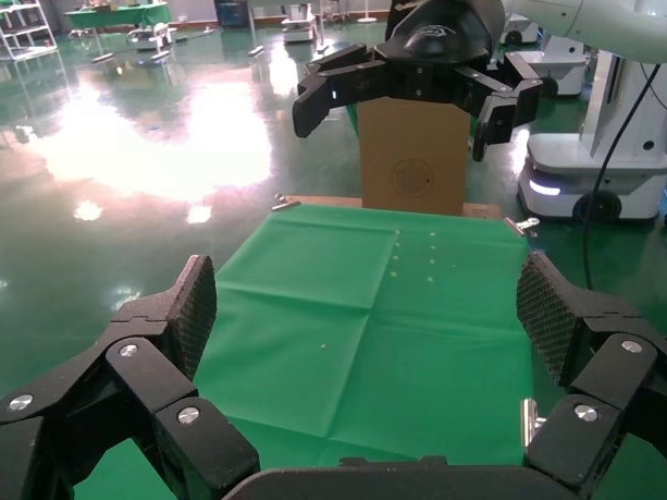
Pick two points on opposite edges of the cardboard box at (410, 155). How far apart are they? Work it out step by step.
Actual size ≈ 35.3 cm
Endpoints: (360, 152), (465, 160)
Apparent size = √((465 - 360)² + (160 - 152)²) = 105 px
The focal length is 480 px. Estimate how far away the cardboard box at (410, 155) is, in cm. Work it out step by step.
Distance from the camera = focal length × actual size / apparent size = 480 × 35.3 / 105 = 161.4 cm
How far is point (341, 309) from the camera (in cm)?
82.6
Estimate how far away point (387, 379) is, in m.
0.702
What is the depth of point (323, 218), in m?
1.078
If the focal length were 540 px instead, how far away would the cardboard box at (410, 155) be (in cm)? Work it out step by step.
Distance from the camera = focal length × actual size / apparent size = 540 × 35.3 / 105 = 181.5 cm
